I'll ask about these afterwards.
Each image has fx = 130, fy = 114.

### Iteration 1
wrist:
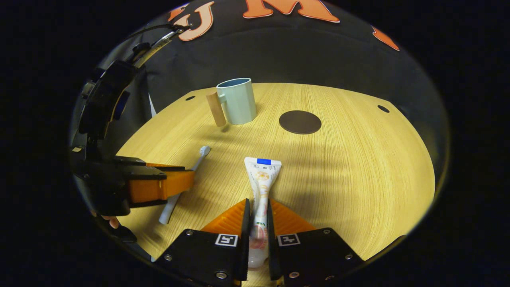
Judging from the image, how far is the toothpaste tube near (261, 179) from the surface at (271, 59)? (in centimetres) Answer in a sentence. From the toothpaste tube near (261, 179) to the surface at (271, 59) it is 51.4 cm.

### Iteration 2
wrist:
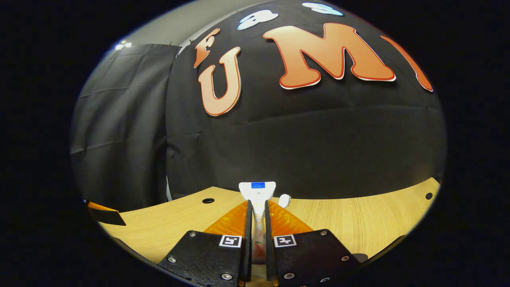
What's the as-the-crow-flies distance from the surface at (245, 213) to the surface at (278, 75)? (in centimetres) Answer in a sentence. The segment joining the surface at (245, 213) and the surface at (278, 75) has a length of 38.1 cm.
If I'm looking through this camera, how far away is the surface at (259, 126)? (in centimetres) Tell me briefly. The surface at (259, 126) sits 40.4 cm from the camera.

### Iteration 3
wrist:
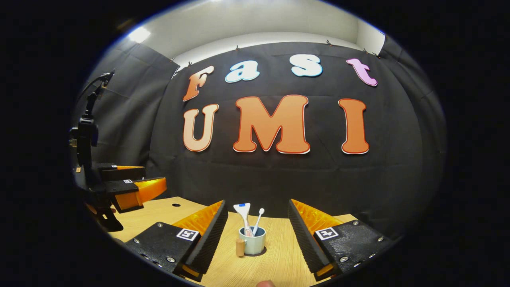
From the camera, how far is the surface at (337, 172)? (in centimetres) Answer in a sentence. The photo places the surface at (337, 172) at a depth of 47.0 cm.
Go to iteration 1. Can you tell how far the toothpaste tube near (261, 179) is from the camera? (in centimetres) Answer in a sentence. The estimated depth of the toothpaste tube near (261, 179) from the camera is 15.6 cm.
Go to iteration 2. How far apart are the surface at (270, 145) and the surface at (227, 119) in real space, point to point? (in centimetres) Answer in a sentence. Measured in 3D, the distance from the surface at (270, 145) to the surface at (227, 119) is 21.0 cm.
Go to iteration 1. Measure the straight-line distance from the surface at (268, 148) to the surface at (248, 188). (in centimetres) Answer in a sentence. The Euclidean distance from the surface at (268, 148) to the surface at (248, 188) measures 8.9 cm.
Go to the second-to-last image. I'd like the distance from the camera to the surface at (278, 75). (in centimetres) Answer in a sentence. Relative to the camera, the surface at (278, 75) sits at a depth of 31.8 cm.
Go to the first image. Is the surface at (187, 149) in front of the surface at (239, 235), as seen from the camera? no
